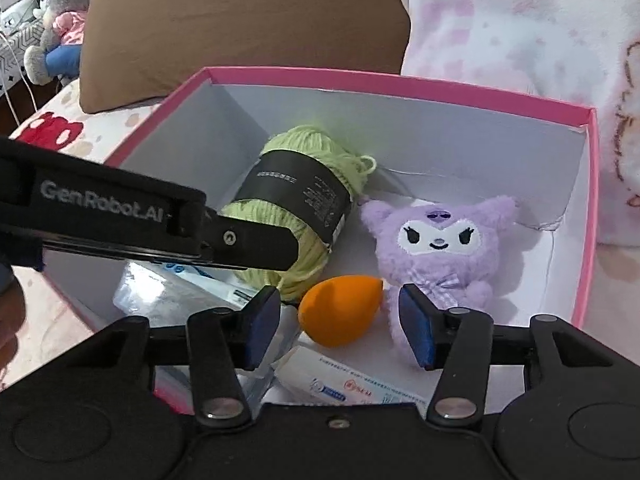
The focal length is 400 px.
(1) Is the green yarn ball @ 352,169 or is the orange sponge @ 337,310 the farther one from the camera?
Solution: green yarn ball
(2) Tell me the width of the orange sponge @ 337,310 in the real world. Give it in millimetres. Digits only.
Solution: 44
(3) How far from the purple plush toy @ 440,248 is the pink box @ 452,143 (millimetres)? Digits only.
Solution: 67
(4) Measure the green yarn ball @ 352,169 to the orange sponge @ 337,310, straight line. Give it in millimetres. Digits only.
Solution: 98
